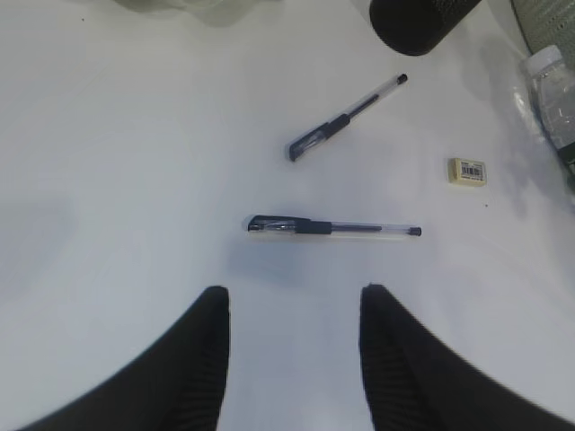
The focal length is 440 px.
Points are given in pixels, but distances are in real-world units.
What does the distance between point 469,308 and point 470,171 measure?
0.122 metres

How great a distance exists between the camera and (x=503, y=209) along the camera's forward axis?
0.418m

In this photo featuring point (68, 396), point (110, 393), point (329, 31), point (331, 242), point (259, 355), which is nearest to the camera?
point (110, 393)

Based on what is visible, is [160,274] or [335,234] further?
[335,234]

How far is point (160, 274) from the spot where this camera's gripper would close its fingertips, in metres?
0.212

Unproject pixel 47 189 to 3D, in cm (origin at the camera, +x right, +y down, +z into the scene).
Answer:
(-16.5, -0.8, 30.5)

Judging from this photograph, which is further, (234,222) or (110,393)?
(234,222)

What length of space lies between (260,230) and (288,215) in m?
0.027

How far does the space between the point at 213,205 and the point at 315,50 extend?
17.7 cm

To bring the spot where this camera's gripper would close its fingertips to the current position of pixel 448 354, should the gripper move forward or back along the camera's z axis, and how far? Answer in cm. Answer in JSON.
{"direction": "back", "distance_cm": 3.6}

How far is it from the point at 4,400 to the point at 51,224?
4.28 inches

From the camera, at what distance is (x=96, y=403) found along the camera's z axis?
6.8 centimetres

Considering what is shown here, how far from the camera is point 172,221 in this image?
324mm

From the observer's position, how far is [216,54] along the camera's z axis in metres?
0.374

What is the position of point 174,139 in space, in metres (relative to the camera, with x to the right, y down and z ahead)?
(-0.088, -0.047, 0.342)

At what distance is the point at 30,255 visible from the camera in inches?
11.44

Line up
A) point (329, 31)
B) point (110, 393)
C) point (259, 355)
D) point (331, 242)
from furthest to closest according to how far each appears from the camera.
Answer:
point (329, 31) → point (331, 242) → point (259, 355) → point (110, 393)

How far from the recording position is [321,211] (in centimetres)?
36.1

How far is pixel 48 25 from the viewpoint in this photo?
13.31 inches

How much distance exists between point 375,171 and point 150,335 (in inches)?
8.81

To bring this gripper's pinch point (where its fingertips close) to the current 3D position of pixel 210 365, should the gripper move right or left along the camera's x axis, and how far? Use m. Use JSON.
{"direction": "left", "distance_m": 0.019}

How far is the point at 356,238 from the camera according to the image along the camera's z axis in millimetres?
364

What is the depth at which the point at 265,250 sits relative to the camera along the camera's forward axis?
1.110ft

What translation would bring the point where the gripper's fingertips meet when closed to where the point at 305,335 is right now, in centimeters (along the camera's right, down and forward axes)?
(1.1, 6.8, 20.8)

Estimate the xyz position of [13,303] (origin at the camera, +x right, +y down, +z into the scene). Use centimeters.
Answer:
(-17.3, 6.4, 28.0)

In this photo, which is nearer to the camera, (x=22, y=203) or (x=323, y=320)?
(x=22, y=203)

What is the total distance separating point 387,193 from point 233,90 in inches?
6.25
